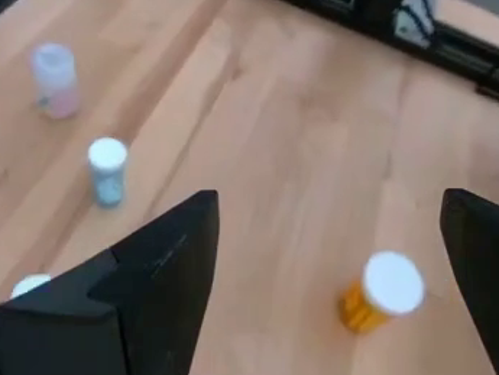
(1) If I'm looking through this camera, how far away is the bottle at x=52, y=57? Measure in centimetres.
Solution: 37.3 cm, roughly.
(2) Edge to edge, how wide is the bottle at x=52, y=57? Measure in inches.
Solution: Probably around 1.2 in.
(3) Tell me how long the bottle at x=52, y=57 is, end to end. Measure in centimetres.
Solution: Best guess, 6.4 cm.
